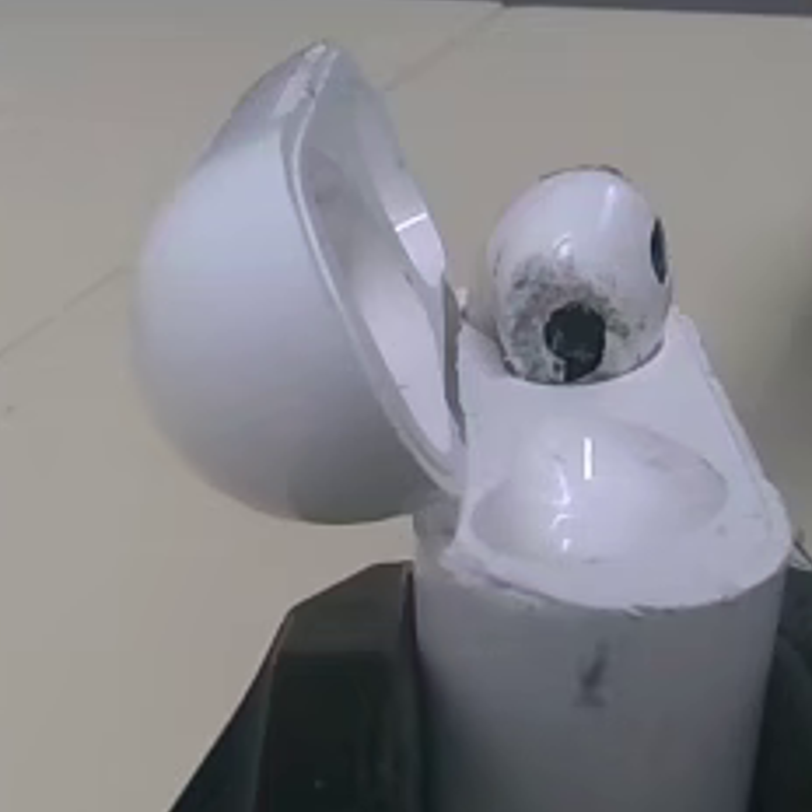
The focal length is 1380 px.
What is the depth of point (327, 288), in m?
0.07
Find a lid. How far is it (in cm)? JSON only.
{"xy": [295, 306], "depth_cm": 6.9}
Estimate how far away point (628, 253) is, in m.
0.08
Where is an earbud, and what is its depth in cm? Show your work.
Location: (575, 257)
Opposite edges: (579, 169), (579, 383)
Apparent size = 383 − 169 = 214 px
Physical size ≈ 1.3 cm
Distance = focal length × physical size ÷ apparent size = 1380 × 1.3 ÷ 214 = 8.4 cm
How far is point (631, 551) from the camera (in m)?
0.07
